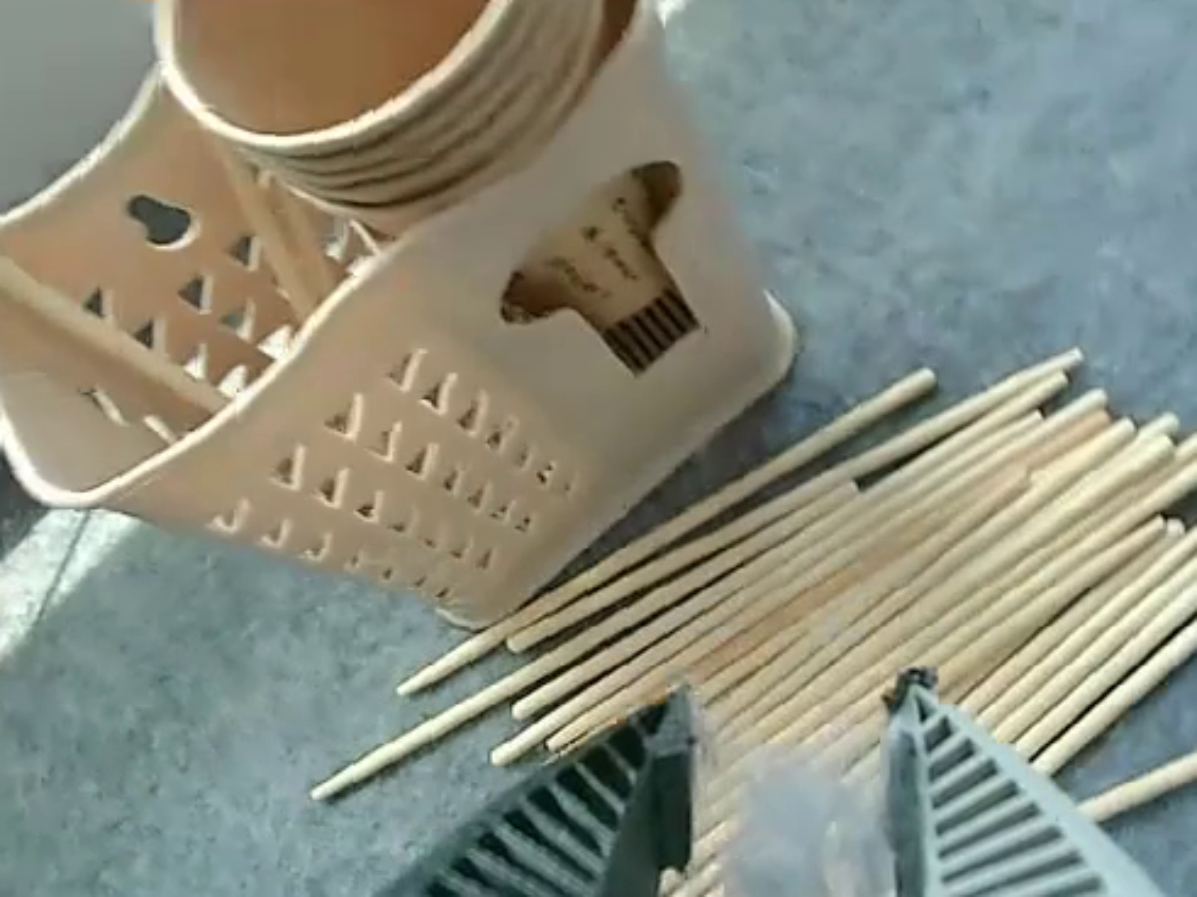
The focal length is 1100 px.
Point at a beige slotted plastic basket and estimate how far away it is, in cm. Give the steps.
Pixel: (427, 444)
Endpoints: (20, 475), (722, 189)
Span in pixels = sqrt((722 - 20)**2 + (475 - 189)**2) = 758 px
True span ~ 15.3 cm
Depth = focal length * true span / span in pixels = 1100 * 15.3 / 758 = 22.2 cm
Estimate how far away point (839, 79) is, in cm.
37.6
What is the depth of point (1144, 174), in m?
0.337
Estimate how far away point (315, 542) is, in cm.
24.2
